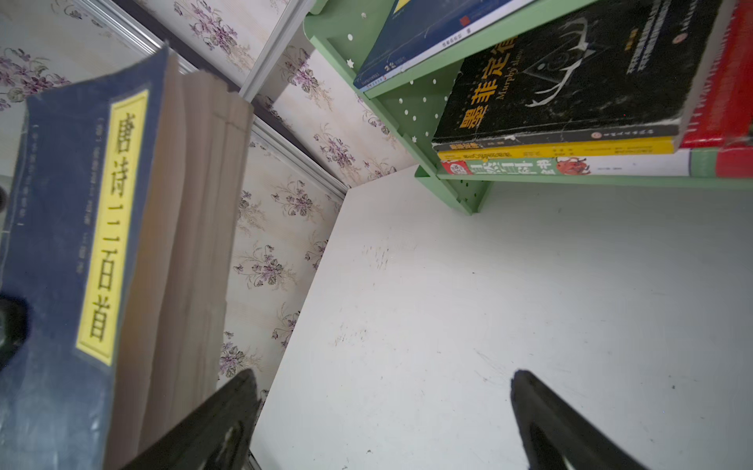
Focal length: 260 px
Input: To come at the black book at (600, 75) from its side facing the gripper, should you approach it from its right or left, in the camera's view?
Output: left
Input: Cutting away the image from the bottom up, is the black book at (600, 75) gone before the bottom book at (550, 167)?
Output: no
